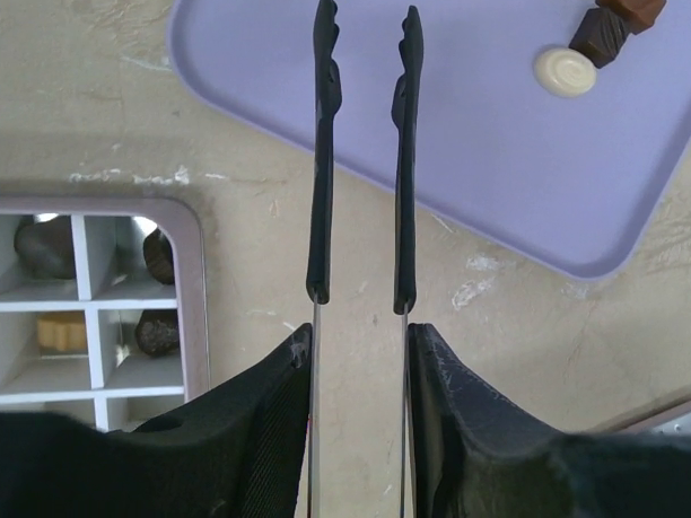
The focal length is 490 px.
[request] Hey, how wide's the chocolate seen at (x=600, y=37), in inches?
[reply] The chocolate seen at (x=600, y=37): about 1 in.
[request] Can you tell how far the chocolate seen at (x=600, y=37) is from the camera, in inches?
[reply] Roughly 11 in from the viewpoint.
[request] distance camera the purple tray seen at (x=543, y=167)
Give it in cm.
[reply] 31 cm from the camera.
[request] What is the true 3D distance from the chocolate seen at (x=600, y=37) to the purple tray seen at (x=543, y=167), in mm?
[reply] Looks like 81 mm.
